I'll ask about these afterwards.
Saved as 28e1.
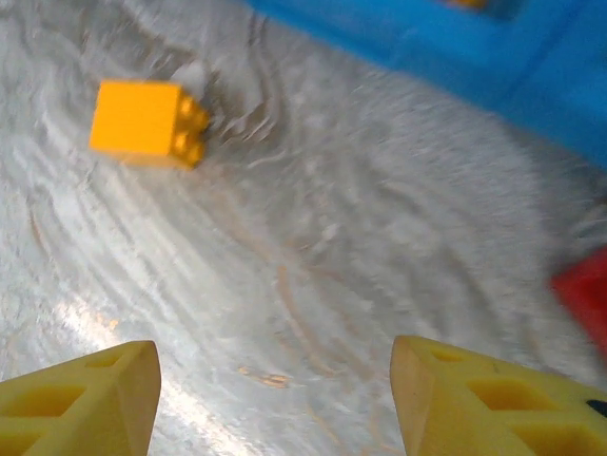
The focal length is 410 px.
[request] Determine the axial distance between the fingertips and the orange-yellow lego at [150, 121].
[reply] 105 mm more.
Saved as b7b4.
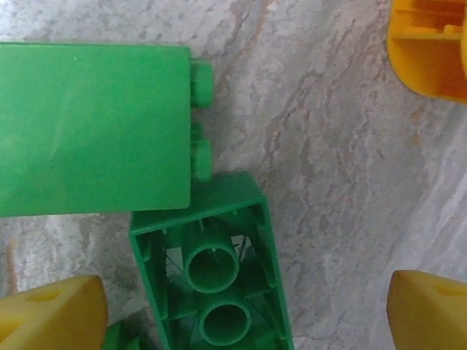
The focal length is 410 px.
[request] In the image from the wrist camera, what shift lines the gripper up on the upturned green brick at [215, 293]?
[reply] Translate 8 mm left and 6 mm down.
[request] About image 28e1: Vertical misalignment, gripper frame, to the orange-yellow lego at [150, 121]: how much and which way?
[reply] That's 28 mm up, gripper frame.
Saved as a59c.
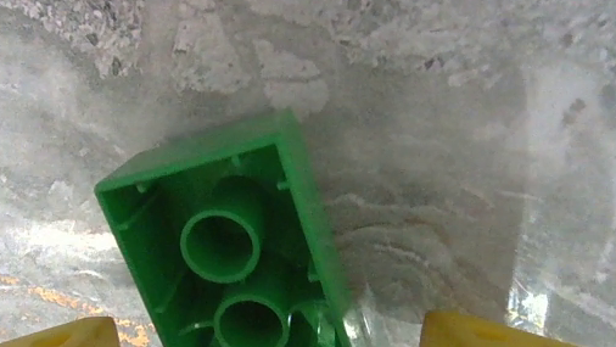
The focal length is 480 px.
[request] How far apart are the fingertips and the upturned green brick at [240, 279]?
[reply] 22 mm in a straight line.
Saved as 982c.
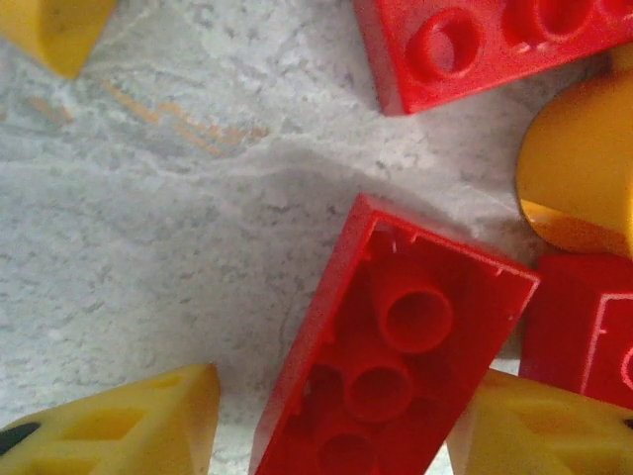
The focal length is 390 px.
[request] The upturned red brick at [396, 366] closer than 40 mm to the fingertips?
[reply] yes
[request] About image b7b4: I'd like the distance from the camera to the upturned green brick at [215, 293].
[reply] 101 mm or so.
